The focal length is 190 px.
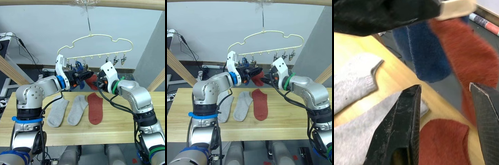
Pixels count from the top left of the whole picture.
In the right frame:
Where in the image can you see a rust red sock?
[472,52]

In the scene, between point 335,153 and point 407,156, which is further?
point 335,153

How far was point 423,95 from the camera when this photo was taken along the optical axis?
294 millimetres

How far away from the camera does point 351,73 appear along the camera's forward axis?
13.49 inches

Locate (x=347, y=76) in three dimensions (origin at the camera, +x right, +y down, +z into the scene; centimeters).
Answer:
(-12.3, -1.2, 34.2)

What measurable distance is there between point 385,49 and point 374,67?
1.86 inches

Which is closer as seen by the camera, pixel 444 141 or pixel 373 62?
pixel 444 141

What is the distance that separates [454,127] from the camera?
0.25 metres

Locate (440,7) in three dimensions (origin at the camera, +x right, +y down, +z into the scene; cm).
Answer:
(1.0, -3.3, 7.8)

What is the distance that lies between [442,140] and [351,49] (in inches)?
10.18

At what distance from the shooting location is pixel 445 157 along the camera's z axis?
241 millimetres

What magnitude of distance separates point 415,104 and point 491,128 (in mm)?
32

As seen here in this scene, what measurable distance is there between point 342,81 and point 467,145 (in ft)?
0.78

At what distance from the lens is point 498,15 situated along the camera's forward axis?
3.310 feet

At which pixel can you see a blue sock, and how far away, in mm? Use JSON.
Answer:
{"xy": [421, 52], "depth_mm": 183}

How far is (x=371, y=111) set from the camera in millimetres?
297

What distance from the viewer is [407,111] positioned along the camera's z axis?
7.4cm

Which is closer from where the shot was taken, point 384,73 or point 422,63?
point 422,63

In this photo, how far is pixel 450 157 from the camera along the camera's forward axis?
9.43 inches
